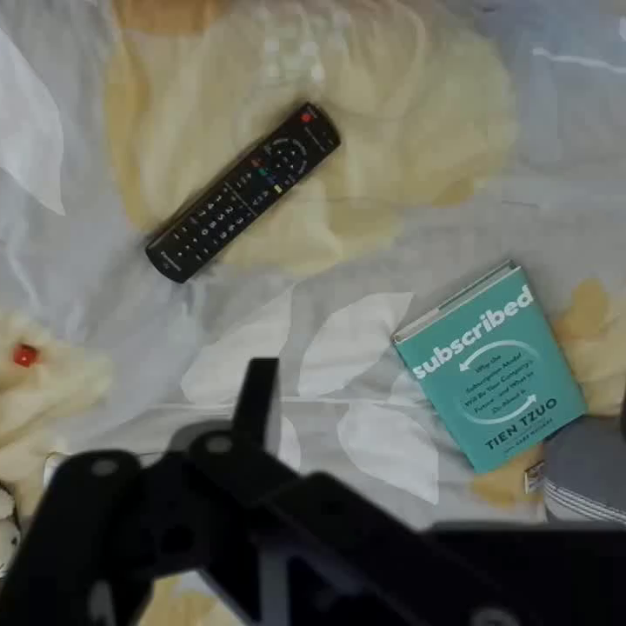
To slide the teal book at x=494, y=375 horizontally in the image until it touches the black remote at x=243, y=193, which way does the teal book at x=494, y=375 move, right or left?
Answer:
left
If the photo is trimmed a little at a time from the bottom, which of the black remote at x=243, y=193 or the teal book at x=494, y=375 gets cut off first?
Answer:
the teal book
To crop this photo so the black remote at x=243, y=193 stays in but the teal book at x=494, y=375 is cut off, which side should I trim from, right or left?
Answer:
right
